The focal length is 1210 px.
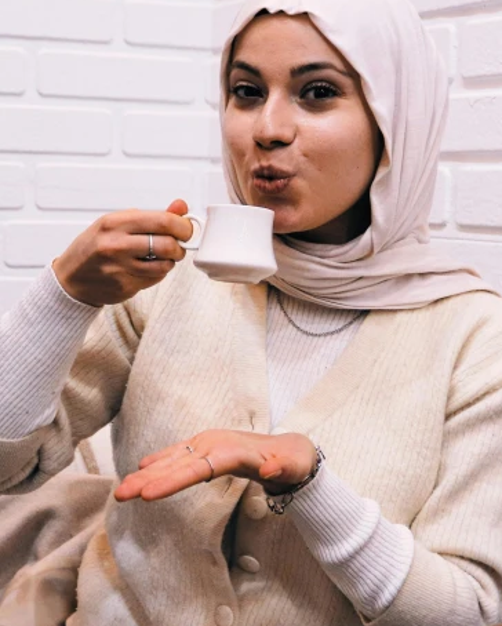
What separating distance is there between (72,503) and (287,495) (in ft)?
1.65

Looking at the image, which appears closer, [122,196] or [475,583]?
[475,583]

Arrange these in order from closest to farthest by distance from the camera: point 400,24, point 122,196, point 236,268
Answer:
point 236,268 → point 400,24 → point 122,196

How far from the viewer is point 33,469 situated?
1471 millimetres

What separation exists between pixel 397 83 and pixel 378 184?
5.0 inches

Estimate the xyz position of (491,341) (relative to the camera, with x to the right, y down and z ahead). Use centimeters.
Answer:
(29, 3, 146)

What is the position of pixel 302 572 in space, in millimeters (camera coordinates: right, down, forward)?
(60, 301, 1399)

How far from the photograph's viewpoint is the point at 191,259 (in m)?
1.59

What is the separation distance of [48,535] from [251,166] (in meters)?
0.59

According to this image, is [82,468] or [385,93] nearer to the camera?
[385,93]

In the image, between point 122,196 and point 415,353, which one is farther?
point 122,196

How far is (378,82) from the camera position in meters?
1.46

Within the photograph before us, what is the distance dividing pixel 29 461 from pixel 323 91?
1.86ft

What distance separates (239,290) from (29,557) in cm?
48

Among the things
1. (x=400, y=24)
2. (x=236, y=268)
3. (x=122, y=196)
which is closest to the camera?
(x=236, y=268)

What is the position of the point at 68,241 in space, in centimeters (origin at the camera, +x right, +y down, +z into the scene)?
(-34, -13, 223)

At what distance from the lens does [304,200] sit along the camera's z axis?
146 centimetres

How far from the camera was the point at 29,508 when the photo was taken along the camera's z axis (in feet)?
5.45

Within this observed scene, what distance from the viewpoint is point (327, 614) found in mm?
1397

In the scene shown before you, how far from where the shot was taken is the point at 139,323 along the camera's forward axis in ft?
5.05

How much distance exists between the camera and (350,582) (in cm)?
130

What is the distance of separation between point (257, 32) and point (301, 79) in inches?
3.3

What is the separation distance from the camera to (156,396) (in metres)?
1.48
